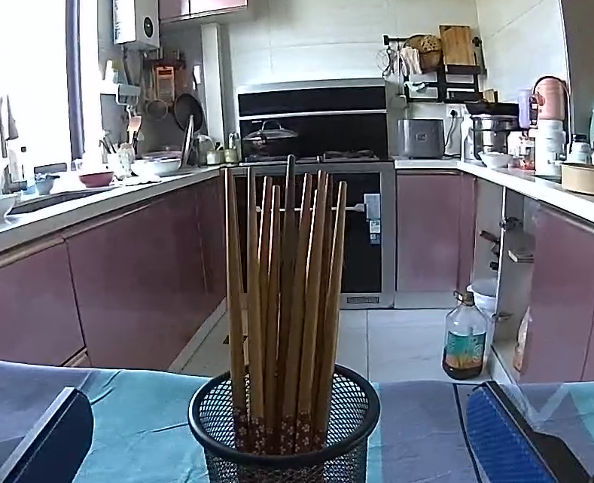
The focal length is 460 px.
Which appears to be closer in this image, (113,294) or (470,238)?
(113,294)

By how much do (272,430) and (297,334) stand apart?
5.2 cm

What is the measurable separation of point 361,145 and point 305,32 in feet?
2.633

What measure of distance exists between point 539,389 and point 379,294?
2.080 m

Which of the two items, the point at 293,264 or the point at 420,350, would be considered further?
the point at 420,350

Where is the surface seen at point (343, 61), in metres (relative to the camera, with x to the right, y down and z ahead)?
(0.289, -1.092, 2.651)

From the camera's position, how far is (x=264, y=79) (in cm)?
274.2

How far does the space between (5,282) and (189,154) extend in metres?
1.734

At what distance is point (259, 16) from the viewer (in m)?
2.661

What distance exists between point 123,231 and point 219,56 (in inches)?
67.80

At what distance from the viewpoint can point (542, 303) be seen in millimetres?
1169

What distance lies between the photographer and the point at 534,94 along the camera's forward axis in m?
1.571

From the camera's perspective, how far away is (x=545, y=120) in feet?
4.977

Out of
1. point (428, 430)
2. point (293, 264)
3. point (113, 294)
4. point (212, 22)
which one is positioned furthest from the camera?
point (212, 22)

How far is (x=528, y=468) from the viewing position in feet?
0.252

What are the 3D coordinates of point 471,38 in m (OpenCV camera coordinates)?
(1.065, -1.234, 2.477)

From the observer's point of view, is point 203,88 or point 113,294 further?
point 203,88

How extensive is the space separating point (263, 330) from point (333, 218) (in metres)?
0.077

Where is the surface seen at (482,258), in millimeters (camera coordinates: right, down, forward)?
(825, 67, 1936)

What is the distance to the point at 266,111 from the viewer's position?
104.73 inches

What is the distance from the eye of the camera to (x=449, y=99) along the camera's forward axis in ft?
8.466

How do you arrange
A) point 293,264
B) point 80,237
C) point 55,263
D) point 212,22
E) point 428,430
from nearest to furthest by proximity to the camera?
1. point 293,264
2. point 428,430
3. point 55,263
4. point 80,237
5. point 212,22

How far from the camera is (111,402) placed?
1.164 feet
